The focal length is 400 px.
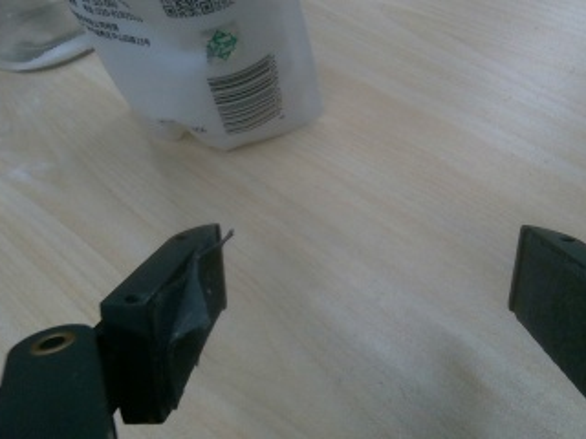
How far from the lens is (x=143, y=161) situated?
0.580ft

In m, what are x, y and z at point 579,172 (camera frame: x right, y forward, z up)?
(0.114, 0.148, 0.019)

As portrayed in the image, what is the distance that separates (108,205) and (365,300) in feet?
0.355

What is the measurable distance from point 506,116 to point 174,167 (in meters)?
0.147

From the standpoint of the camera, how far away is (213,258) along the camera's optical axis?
0.088 m

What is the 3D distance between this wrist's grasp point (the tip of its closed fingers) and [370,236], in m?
0.034

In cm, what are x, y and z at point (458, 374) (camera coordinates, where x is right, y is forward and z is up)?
(4.9, 11.2, -4.6)

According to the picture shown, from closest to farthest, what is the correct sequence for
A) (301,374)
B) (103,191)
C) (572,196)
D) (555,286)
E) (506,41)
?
(555,286) → (301,374) → (572,196) → (103,191) → (506,41)

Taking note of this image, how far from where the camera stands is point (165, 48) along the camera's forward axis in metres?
0.129

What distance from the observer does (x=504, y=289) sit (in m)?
0.126

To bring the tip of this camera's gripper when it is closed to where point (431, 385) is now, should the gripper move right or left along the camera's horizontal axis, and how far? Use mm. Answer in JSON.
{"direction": "right", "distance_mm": 20}

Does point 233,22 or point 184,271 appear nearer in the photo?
point 184,271

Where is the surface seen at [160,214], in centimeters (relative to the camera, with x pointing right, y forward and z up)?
(-5.1, 16.0, 0.2)

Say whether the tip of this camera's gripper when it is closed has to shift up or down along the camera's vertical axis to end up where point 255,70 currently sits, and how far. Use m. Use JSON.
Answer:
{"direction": "up", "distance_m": 0.058}

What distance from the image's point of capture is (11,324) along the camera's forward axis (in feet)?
0.463

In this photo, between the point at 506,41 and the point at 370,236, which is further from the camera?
the point at 506,41

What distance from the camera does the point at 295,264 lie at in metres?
0.140

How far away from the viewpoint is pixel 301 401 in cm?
11.5

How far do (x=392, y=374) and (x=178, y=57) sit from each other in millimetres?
118

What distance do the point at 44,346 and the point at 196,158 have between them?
0.120m

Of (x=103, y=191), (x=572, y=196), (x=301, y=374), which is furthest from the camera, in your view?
(x=103, y=191)

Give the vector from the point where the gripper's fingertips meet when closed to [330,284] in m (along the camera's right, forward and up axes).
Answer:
(-0.007, 0.023, -0.015)

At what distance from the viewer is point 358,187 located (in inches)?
6.17

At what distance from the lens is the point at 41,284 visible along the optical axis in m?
0.149

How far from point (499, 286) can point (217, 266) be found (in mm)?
93

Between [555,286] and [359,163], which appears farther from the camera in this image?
[359,163]

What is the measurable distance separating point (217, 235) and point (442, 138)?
11.6cm
